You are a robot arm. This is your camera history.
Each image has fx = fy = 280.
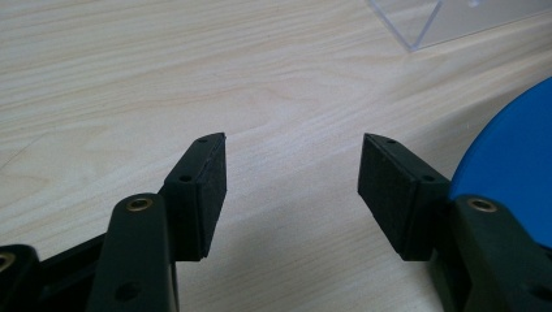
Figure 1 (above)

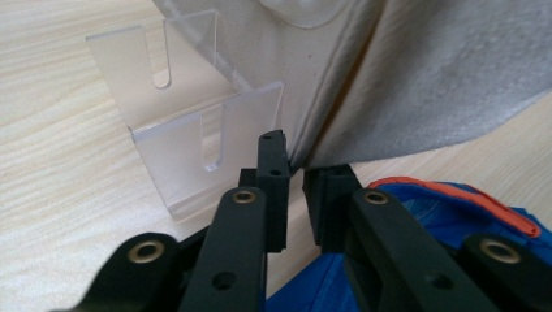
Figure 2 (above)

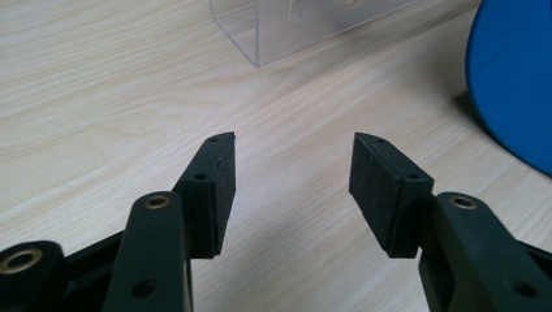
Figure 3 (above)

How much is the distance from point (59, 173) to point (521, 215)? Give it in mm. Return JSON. {"result_mm": 243}
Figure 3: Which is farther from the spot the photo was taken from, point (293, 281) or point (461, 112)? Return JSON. {"result": "point (461, 112)"}
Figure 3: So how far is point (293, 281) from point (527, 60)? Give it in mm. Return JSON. {"result_mm": 167}
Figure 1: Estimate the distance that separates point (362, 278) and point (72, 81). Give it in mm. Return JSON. {"result_mm": 190}
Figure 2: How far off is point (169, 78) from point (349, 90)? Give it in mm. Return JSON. {"result_mm": 122}
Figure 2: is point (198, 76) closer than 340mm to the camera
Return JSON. {"result": true}
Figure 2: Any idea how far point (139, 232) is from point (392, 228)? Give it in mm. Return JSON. {"result_mm": 130}
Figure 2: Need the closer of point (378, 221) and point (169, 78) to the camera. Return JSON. {"result": "point (378, 221)"}
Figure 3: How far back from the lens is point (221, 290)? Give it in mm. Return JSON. {"result_mm": 122}
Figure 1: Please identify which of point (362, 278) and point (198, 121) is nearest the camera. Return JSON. {"result": "point (362, 278)"}
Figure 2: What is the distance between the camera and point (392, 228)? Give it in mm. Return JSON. {"result_mm": 65}
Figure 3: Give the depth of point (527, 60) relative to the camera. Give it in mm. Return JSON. {"result_mm": 150}
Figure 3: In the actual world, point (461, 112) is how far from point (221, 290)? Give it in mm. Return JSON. {"result_mm": 180}
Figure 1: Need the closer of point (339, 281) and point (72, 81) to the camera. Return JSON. {"result": "point (339, 281)"}
